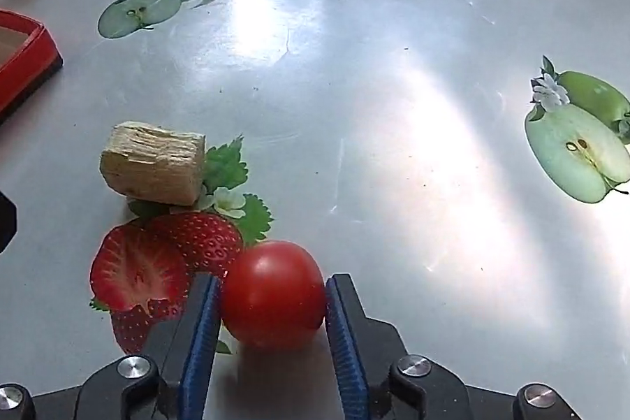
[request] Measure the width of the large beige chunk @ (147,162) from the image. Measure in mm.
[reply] approximately 27 mm
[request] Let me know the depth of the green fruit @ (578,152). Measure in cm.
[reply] approximately 15.7 cm
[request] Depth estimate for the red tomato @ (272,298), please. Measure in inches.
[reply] approximately 4.4 in
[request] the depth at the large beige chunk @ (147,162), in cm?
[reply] approximately 15.0 cm
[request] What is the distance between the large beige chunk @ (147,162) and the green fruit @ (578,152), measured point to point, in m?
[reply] approximately 0.183 m
